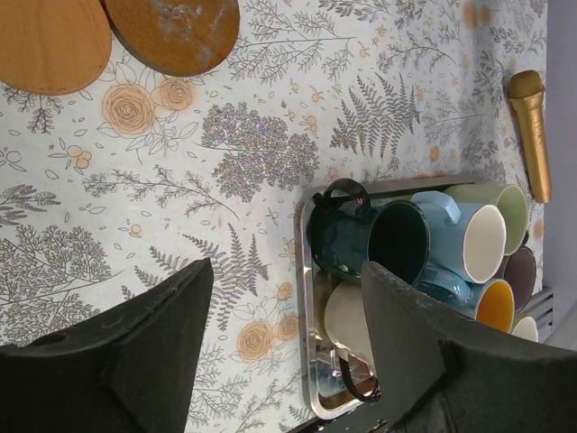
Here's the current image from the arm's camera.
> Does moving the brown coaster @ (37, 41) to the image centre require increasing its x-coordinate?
yes
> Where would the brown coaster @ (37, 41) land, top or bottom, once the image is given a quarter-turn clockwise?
top
